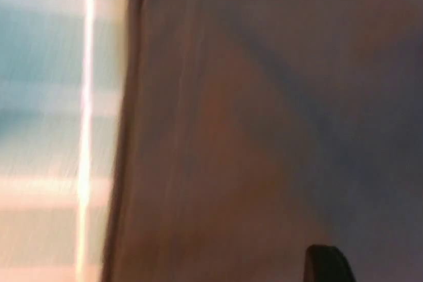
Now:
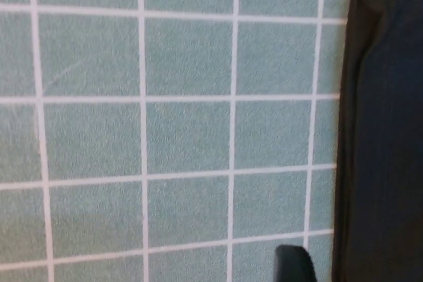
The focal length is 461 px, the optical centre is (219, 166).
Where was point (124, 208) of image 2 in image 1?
out of view
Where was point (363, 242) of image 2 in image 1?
out of view
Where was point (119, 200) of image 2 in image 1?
out of view
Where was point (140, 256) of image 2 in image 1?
out of view
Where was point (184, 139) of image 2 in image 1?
out of view
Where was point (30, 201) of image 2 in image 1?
out of view
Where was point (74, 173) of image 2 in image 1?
out of view
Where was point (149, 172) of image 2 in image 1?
out of view
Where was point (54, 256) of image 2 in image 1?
out of view
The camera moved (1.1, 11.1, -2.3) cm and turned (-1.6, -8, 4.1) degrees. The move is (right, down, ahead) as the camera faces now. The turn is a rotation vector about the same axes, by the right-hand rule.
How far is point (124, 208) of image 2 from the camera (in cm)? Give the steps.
Match in image 1: out of view, so can't triangulate
Estimated depth: about 23.6 cm
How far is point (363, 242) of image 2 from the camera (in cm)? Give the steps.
Match in image 1: out of view, so can't triangulate
Estimated depth: about 28.0 cm
